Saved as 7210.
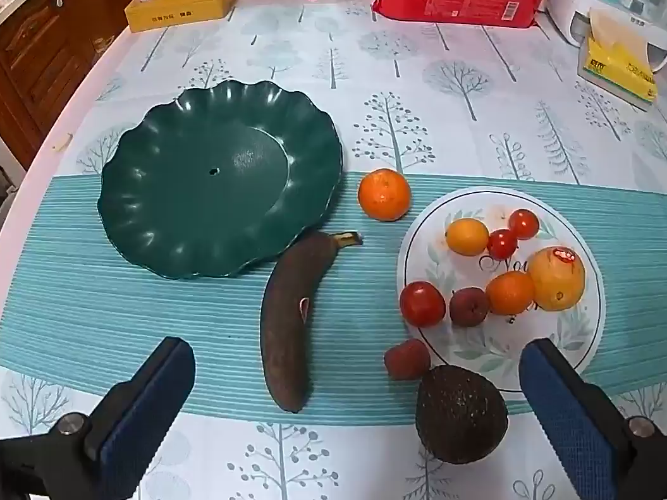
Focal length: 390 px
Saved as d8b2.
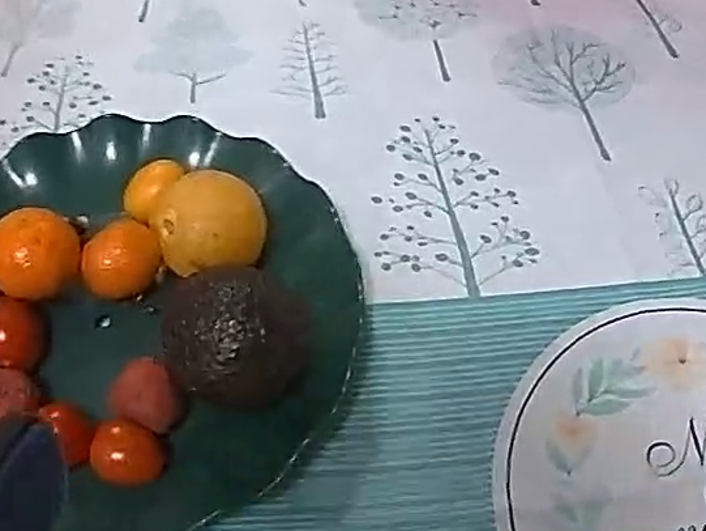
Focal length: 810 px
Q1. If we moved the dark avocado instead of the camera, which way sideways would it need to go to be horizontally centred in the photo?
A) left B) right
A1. B)

